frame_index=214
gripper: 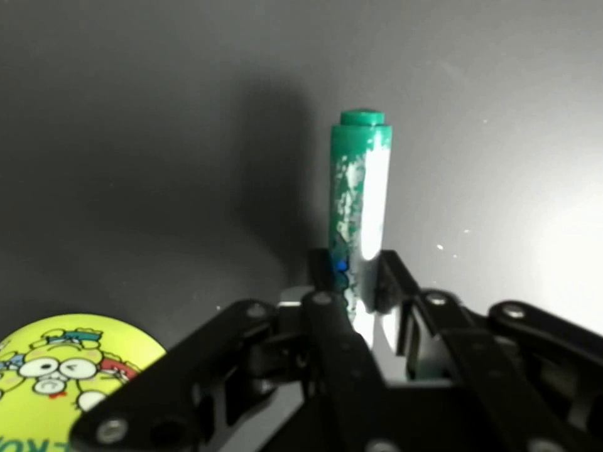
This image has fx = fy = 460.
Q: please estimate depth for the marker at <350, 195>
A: 151 mm
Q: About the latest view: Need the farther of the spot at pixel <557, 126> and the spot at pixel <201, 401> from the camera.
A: The spot at pixel <557, 126>
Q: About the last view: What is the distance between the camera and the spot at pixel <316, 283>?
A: 146 mm
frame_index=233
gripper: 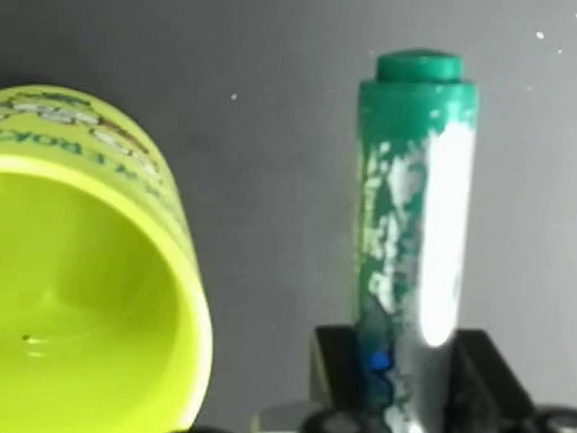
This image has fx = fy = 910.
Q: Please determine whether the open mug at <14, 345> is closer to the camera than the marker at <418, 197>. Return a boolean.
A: False
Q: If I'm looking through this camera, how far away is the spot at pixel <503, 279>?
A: 311 mm
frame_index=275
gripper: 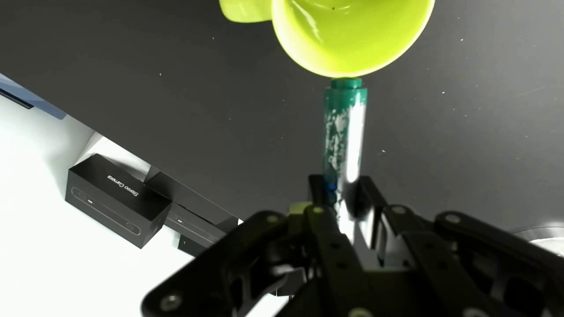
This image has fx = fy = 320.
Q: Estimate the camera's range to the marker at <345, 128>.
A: 149 mm
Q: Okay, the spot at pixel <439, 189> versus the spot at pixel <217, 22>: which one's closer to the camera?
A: The spot at pixel <217, 22>
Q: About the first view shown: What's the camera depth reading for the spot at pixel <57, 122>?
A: 156 mm
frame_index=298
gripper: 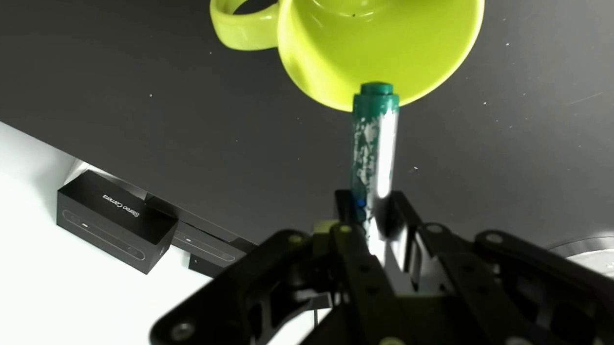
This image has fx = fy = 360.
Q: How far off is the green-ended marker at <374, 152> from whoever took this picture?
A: 152 mm
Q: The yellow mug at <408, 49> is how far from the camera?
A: 195 mm
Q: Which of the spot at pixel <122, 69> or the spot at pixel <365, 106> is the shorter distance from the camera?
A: The spot at pixel <365, 106>
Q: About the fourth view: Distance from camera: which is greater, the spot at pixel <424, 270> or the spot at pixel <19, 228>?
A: The spot at pixel <19, 228>
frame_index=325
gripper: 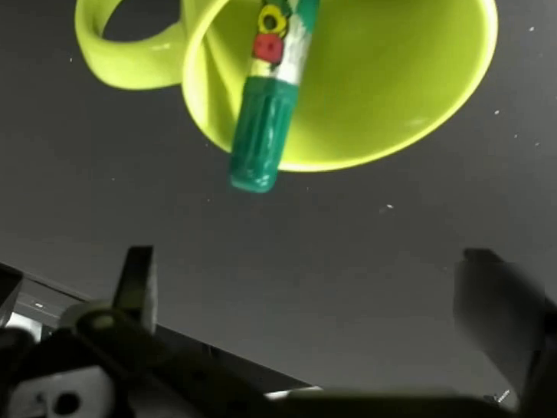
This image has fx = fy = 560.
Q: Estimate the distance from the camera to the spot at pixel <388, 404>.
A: 98 mm
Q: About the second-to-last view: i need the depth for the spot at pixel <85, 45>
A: 260 mm
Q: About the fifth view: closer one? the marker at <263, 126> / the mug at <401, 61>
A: The marker
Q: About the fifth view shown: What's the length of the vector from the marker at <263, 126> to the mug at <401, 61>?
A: 57 mm
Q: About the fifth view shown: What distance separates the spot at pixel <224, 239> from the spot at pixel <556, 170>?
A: 220 mm
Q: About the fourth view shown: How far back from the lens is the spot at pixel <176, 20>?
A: 246 mm
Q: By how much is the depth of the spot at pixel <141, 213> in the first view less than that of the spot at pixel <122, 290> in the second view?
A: 107 mm
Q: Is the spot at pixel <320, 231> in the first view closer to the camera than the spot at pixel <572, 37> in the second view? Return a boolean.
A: True
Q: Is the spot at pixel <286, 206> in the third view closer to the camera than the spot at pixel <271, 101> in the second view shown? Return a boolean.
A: False
